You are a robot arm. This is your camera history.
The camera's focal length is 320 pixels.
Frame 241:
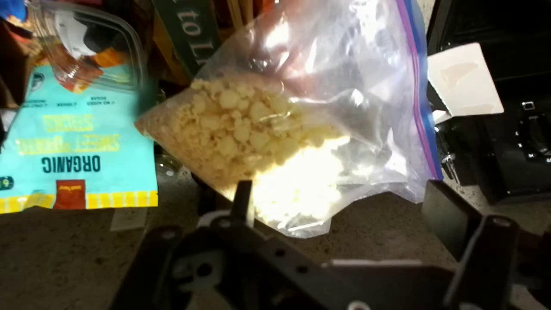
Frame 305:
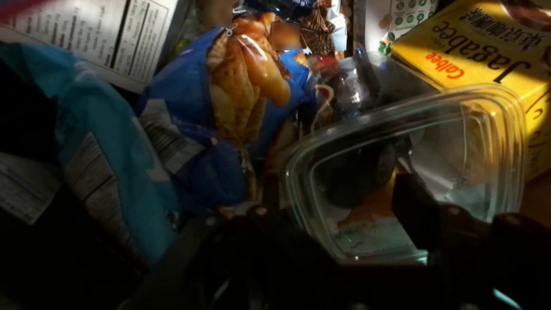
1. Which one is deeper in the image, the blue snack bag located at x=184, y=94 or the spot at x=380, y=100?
spot at x=380, y=100
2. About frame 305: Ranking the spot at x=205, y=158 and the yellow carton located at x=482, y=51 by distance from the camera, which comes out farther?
yellow carton located at x=482, y=51
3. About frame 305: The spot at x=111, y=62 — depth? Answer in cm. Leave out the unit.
18.7
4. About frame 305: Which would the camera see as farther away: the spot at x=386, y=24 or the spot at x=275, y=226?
spot at x=386, y=24
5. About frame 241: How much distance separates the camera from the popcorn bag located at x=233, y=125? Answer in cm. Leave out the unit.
24.1
